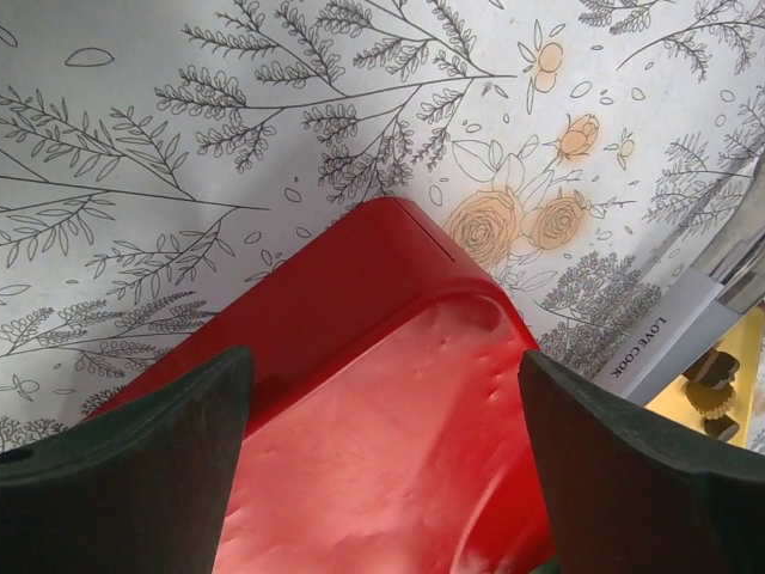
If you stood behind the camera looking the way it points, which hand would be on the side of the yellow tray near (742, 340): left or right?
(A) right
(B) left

A

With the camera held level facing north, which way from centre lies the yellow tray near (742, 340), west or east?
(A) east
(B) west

A

